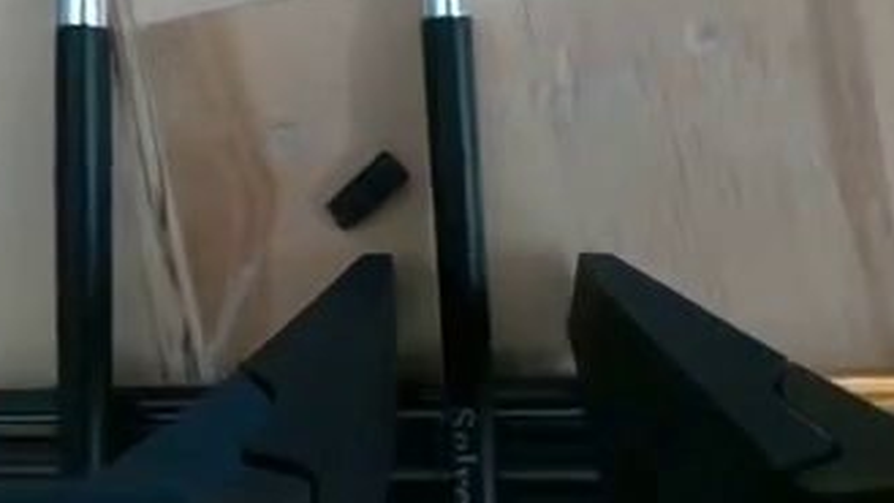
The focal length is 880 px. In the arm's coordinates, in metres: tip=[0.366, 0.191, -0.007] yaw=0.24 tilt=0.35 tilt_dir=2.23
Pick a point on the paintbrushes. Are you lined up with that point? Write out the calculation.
Paintbrushes: pixel (444, 53)
Going straight down, the gripper lands at: (499, 281)
Gap right in the image ~ -0.007 m
Gap up in the image ~ 0.027 m
Image right, in the arm's axes = (cos(yaw), sin(yaw)) = (cos(0.24), sin(0.24)) = (0.971, 0.238)
Image up, in the arm's axes = (-sin(yaw), cos(yaw)) = (-0.238, 0.971)
Move = gap right * image right + gap up * image up = -0.007 * (0.971, 0.238) + 0.027 * (-0.238, 0.971) = (-0.013, 0.025) m
Goal = tip + move = (0.366, 0.191) + (-0.013, 0.025) = (0.353, 0.216) m
Distance to move = sqrt((-0.013)**2 + 0.025**2) = 0.028 m
Lined up (within 0.02 m)? 0.028 >= 0.02, so no
